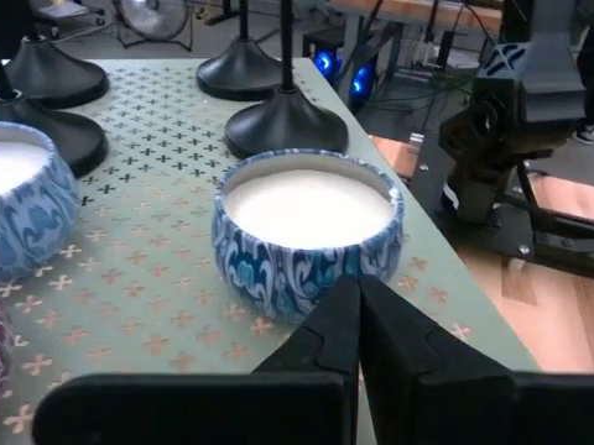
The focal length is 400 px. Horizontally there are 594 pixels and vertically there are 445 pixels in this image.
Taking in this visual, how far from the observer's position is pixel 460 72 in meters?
2.56

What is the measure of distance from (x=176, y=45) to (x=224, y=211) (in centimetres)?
368.2

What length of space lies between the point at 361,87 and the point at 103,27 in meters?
2.63

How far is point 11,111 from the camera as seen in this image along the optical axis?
18.7 centimetres

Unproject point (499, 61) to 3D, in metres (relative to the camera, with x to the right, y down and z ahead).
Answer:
(0.160, -0.127, 0.306)

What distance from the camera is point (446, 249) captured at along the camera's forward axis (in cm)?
16.5

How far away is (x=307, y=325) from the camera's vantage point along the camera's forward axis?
0.07 m

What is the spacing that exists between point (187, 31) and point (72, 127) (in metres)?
3.78

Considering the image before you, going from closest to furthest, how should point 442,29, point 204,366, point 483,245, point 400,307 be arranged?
point 400,307 → point 204,366 → point 483,245 → point 442,29

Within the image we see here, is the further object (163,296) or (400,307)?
(163,296)

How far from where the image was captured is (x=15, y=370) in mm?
117

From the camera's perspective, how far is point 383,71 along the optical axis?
2500 millimetres

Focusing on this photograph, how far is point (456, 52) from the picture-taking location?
2.73 metres

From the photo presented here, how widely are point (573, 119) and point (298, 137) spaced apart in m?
0.22

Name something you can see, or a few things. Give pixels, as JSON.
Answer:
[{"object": "blue-and-white patterned tin candle", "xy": [308, 231]}]

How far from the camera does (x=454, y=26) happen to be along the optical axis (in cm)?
134.2

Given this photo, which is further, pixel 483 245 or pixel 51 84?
pixel 483 245

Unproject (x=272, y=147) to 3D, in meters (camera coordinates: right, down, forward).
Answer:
(-0.012, -0.038, 0.206)
